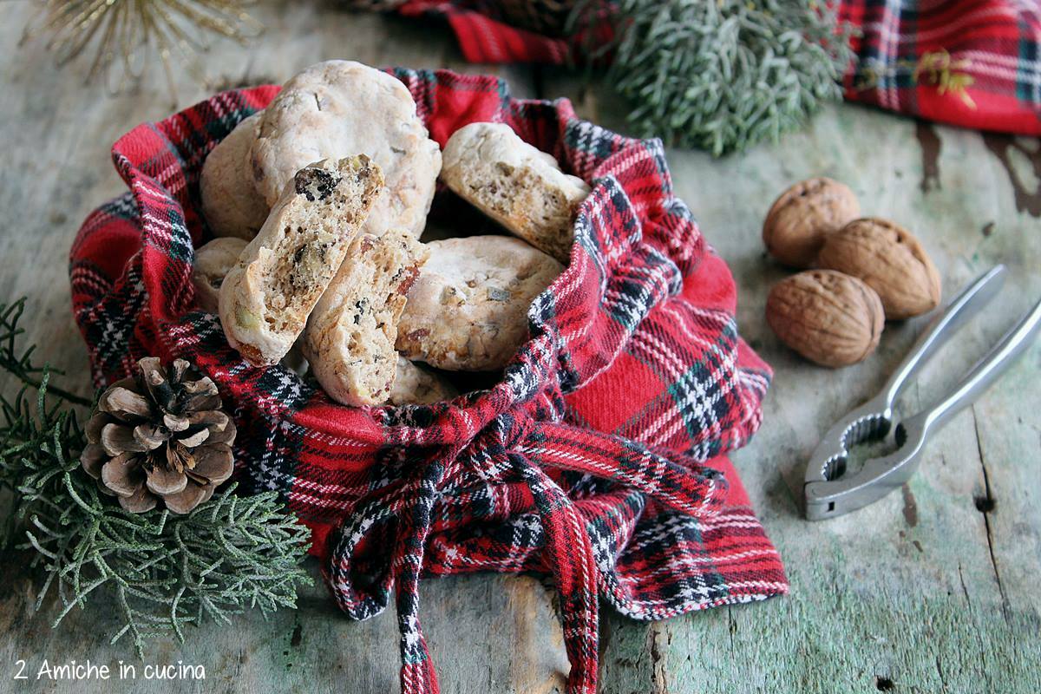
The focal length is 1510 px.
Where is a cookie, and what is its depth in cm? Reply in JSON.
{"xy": [296, 256], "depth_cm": 45.4}
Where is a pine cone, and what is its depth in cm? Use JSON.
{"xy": [160, 438], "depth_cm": 45.4}
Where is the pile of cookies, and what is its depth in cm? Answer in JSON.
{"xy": [365, 245], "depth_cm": 46.5}
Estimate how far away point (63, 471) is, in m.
0.47
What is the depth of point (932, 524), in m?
0.56
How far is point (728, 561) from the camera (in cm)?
52.3
